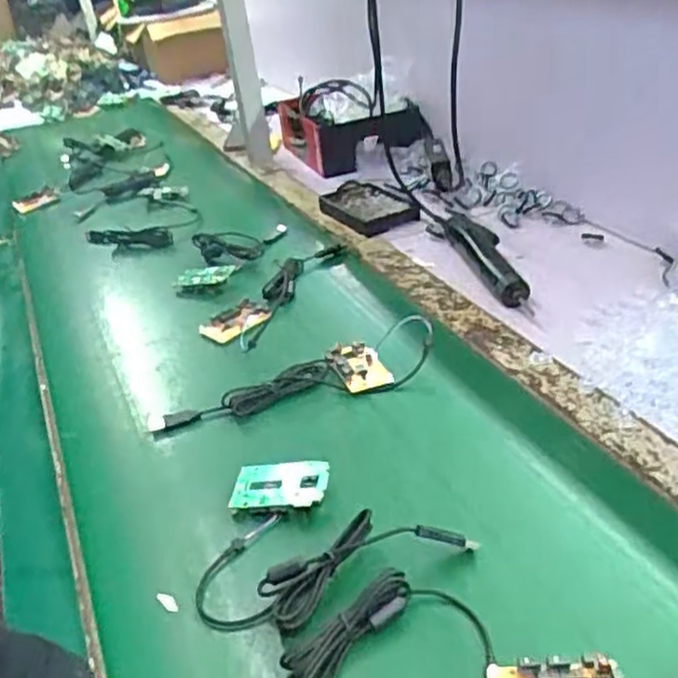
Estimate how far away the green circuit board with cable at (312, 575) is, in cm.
53.6
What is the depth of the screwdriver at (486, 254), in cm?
87.3
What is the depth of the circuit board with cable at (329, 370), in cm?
70.7
